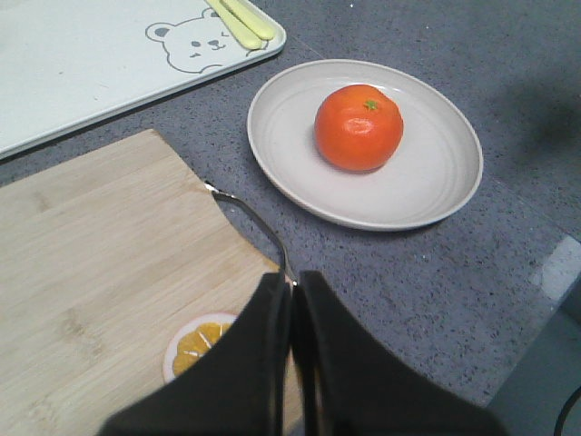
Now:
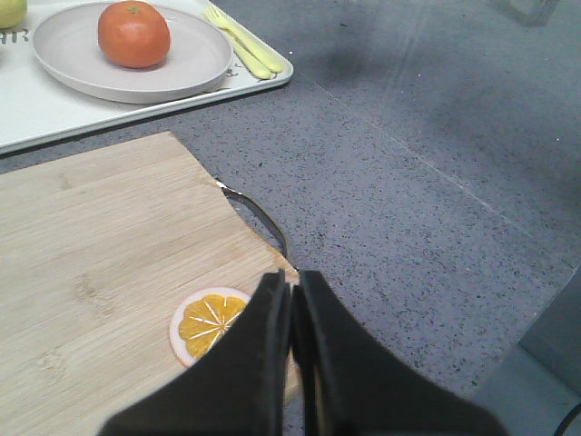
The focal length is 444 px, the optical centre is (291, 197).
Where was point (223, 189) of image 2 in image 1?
[214, 193]
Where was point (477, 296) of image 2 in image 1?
[490, 293]
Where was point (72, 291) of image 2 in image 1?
[58, 330]
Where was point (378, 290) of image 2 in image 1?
[384, 295]
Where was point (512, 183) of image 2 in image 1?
[529, 154]
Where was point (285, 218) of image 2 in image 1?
[283, 219]
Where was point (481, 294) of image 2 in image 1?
[494, 291]
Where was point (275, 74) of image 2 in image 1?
[266, 41]
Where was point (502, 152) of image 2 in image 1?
[518, 116]
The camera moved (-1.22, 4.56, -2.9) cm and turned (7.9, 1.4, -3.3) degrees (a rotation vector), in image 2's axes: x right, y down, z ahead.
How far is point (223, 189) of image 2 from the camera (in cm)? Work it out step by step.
In image 1: (214, 193)
Lens distortion: small
Without the rotation = (214, 193) rotated by (-7.9, -1.4, 3.3) degrees = (201, 250)
Parallax in y = 250 - 189 = 61 px
Pixels from centre = 250 - 197 = 53 px
Depth = (focal length * move down - pixels from centre * move ahead) / parallax = (444 * 4.56 - 53 * (-2.9)) / 61 = (2024.64 - (-153.7)) / 61 = 2178.34 / 61 = 35.7 cm
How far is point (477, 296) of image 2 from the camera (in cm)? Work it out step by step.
In image 1: (490, 293)
Lens distortion: small
Without the rotation = (490, 293) rotated by (-7.9, -1.4, 3.3) degrees = (477, 370)
Parallax in y = 370 - 296 = 74 px
Pixels from centre = 370 - 197 = 173 px
Depth = (focal length * move down - pixels from centre * move ahead) / parallax = (444 * 4.56 - 173 * (-2.9)) / 74 = (2024.64 - (-501.7)) / 74 = 2526.34 / 74 = 34.1 cm
